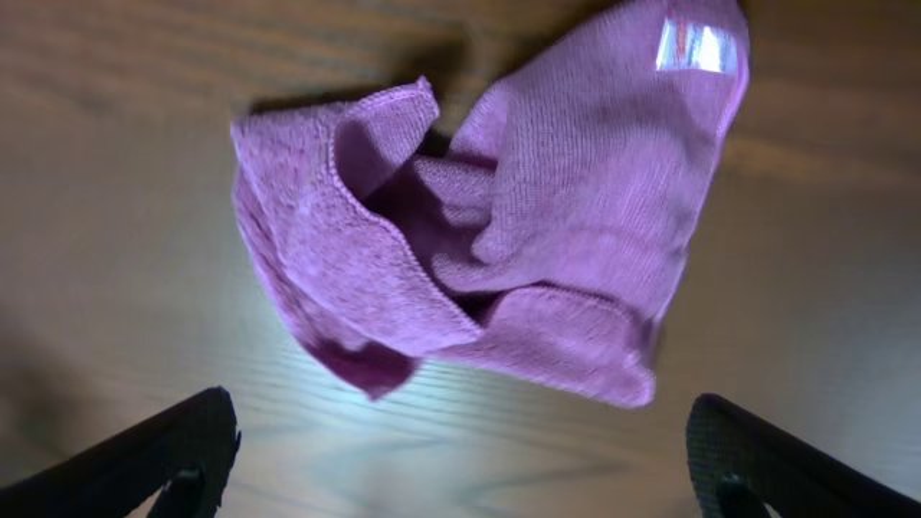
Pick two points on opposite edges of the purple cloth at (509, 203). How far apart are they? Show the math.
Actual size: about 22.2 cm
Endpoints: (235, 203), (701, 203)
Size in the image = 701 - 235 = 466 px
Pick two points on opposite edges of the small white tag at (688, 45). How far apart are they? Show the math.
Actual size: about 3.0 cm
Endpoints: (660, 44), (735, 49)
Size in the image = sqrt((735 - 660)^2 + (49 - 44)^2) = 75 px
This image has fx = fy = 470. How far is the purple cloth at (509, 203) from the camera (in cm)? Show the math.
Distance = focal length * actual size / size in the image = 470 * 22.2 / 466 = 22.4 cm
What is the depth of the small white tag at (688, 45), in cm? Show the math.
Distance = focal length * actual size / size in the image = 470 * 3.0 / 75 = 18.8 cm
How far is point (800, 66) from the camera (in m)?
0.203
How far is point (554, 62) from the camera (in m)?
0.185
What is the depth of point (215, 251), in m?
0.258
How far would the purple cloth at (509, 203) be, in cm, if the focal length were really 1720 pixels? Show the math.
Distance = focal length * actual size / size in the image = 1720 * 22.2 / 466 = 81.9 cm
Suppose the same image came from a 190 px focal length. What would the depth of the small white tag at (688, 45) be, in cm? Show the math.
Distance = focal length * actual size / size in the image = 190 * 3.0 / 75 = 7.6 cm
